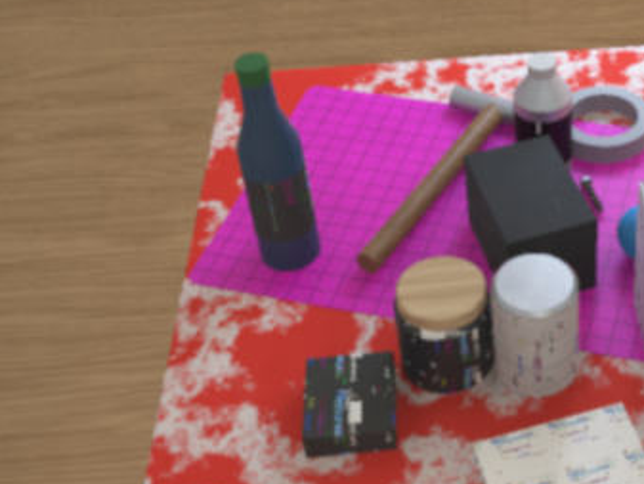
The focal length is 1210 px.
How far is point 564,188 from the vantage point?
1.115 metres

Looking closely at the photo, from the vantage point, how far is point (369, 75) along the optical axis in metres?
1.437

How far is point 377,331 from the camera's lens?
114.3cm

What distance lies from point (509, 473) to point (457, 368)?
0.103 meters

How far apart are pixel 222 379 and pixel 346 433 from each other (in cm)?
15.1

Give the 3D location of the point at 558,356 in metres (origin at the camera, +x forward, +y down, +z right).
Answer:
(1.021, 0.098, 0.200)

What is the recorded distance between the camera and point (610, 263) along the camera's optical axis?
1.160m

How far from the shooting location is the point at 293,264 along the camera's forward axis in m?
1.210

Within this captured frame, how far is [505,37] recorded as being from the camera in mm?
2848

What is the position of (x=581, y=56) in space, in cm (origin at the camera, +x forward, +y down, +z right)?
(141.1, -22.1, 30.8)

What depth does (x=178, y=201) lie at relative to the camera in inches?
101.20

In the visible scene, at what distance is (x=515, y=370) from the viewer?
1.039m

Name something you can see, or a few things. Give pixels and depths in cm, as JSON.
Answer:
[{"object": "box", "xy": [530, 207], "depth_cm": 110.3}, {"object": "jar", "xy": [444, 326], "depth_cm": 101.3}]
